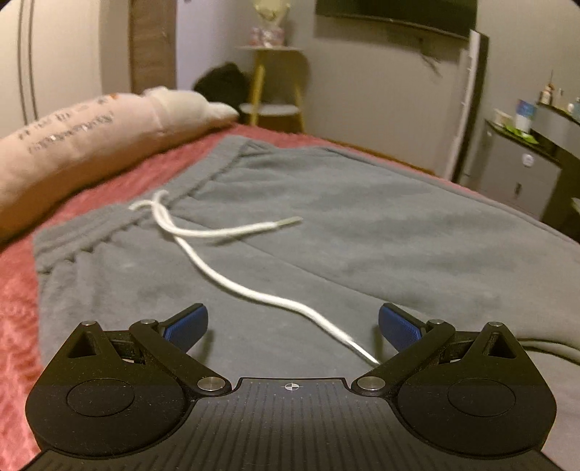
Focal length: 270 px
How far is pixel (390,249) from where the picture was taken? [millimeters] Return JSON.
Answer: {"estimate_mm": 238}
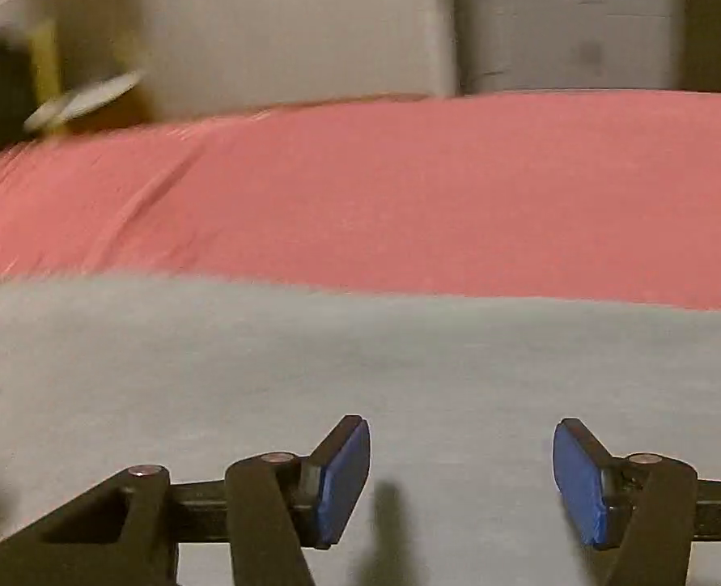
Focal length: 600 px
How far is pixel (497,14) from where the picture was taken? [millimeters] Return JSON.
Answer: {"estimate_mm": 1171}
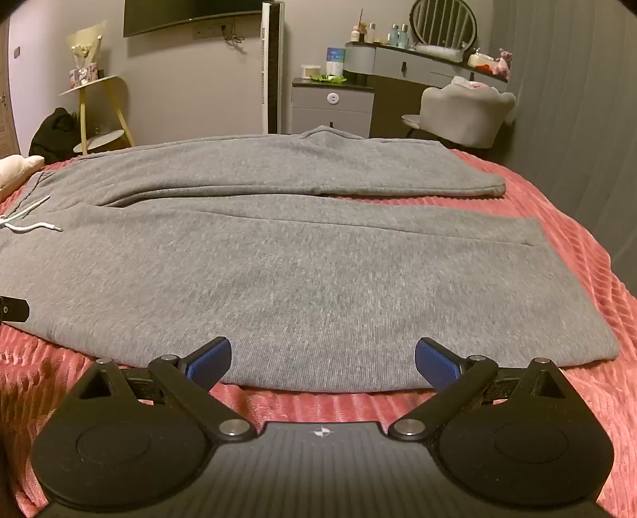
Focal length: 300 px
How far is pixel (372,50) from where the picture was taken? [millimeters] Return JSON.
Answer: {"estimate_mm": 1077}
